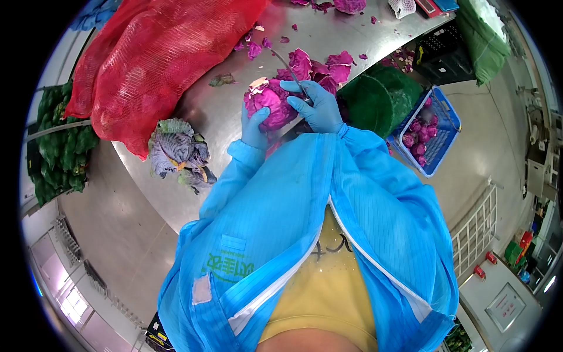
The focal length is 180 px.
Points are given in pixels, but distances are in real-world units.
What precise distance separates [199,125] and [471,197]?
8.837 ft

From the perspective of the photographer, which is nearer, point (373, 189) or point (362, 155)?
point (373, 189)

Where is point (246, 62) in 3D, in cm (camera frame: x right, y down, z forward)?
(-16.3, -40.5, 47.4)

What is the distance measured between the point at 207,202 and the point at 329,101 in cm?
33.5

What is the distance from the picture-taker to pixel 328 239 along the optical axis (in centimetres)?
18.9

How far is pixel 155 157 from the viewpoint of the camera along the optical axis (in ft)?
1.496

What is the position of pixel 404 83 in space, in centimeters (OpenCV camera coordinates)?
(72.9, -69.8, 91.5)

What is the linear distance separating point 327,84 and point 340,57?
0.361 feet

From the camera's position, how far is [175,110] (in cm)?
55.3

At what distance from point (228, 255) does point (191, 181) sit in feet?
1.836

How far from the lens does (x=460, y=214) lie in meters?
1.471

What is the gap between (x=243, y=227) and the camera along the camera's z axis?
19.4 cm

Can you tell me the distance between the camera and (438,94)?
962 millimetres

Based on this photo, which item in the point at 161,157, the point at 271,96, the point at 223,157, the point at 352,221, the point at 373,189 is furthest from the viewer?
the point at 223,157

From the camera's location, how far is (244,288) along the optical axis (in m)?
0.137

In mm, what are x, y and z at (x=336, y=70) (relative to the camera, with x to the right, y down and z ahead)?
(127, -361, 470)

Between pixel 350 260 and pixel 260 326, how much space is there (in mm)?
112

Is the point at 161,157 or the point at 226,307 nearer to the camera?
the point at 226,307

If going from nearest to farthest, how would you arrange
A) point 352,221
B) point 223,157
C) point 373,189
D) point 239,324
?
1. point 239,324
2. point 352,221
3. point 373,189
4. point 223,157

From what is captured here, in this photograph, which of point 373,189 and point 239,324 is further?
point 373,189

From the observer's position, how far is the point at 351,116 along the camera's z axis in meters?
1.071

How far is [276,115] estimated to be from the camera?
344mm

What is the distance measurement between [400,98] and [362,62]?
0.673 metres
